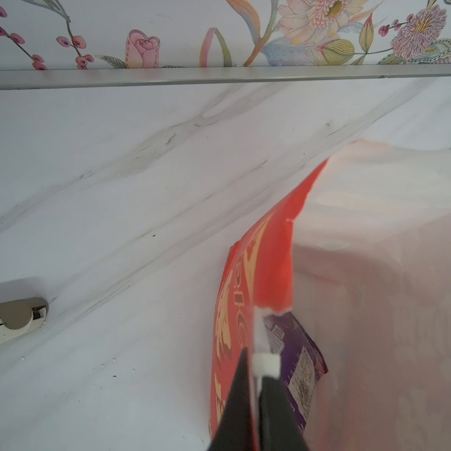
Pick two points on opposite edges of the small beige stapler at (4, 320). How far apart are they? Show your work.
Actual span: about 3.4 cm
Endpoints: (1, 303), (9, 339)
Span in the image = sqrt((9 - 1)^2 + (339 - 303)^2) = 37 px
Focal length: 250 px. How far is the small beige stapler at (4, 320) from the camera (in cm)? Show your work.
Distance = focal length * actual span / span in the image = 250 * 3.4 / 37 = 23.0 cm
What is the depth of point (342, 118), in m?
0.396
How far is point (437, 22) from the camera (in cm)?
41.5
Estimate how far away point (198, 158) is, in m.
0.343
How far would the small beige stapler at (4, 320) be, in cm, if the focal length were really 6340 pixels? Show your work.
Distance = focal length * actual span / span in the image = 6340 * 3.4 / 37 = 582.6 cm
